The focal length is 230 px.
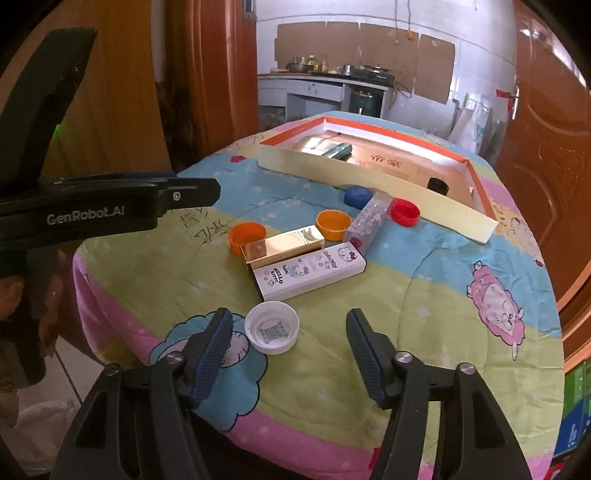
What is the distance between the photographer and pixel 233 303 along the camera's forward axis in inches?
5.67

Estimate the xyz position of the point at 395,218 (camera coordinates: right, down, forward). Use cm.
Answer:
(10.0, -3.3, 20.4)

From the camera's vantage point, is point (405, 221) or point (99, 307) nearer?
point (99, 307)

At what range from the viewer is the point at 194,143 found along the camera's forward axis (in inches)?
11.79

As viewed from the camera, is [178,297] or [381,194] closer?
[178,297]

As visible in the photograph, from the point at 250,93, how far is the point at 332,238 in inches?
13.36

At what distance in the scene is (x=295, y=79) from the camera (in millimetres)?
1484

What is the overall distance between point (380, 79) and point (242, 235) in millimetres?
1734

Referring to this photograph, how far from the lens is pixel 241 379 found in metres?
0.109

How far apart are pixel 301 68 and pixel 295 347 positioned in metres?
2.089

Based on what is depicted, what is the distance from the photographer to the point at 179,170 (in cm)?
30.7

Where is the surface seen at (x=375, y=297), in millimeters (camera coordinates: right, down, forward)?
(57, 30, 146)

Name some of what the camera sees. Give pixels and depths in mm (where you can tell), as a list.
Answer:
- clear tube (369, 221)
- blue cap (357, 195): 217 mm
- white cap (272, 327): 127 mm
- white box (310, 271): 150 mm
- red cap (405, 212): 210 mm
- gold box (283, 245): 160 mm

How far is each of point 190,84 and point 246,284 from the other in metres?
0.318

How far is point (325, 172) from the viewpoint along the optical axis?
24.3cm

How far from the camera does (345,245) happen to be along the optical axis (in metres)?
0.167

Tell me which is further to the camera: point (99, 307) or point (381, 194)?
point (381, 194)

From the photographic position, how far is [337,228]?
0.190 meters
